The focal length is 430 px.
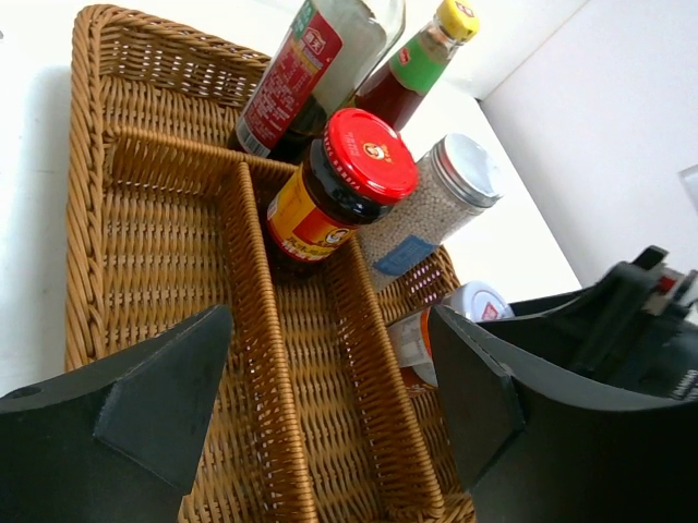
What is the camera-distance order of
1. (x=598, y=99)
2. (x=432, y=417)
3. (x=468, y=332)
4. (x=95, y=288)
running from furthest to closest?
(x=598, y=99) > (x=432, y=417) > (x=95, y=288) > (x=468, y=332)

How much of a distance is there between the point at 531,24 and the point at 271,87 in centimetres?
63.7

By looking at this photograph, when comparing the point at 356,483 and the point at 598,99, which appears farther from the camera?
the point at 598,99

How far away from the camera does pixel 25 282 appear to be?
246 millimetres

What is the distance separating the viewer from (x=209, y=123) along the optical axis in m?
0.377

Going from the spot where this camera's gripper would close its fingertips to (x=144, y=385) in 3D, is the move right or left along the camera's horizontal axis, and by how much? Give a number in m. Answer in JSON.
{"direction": "left", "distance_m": 0.036}

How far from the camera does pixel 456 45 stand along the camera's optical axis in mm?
313

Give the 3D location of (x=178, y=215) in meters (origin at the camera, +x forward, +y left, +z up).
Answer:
(0.314, 0.120, 0.039)

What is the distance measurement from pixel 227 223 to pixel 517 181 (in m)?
0.586

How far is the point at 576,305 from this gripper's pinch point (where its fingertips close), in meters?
0.134

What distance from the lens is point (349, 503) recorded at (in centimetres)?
28.2

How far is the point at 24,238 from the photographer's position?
25.7cm

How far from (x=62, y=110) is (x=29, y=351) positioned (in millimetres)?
185

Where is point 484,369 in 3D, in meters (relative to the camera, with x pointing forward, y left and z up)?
(0.091, -0.031, -0.022)

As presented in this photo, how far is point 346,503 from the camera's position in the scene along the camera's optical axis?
0.281m

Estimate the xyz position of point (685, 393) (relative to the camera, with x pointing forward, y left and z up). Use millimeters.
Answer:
(200, -164, -60)

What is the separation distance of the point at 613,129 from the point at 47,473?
0.843 m

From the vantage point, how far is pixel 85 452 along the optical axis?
68 millimetres

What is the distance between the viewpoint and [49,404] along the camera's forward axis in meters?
0.063

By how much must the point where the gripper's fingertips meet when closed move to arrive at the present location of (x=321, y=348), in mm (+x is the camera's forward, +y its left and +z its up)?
(180, 11, -46)

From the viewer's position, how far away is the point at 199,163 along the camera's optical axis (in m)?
0.297

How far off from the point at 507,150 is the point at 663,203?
0.950 feet

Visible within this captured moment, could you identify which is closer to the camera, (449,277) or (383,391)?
(383,391)

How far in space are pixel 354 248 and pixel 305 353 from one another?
0.088 meters

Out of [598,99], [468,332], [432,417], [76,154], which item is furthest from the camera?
[598,99]

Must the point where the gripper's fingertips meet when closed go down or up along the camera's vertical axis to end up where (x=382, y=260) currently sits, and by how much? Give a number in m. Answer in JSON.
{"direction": "up", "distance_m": 0.022}

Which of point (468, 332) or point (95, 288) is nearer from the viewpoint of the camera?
point (468, 332)
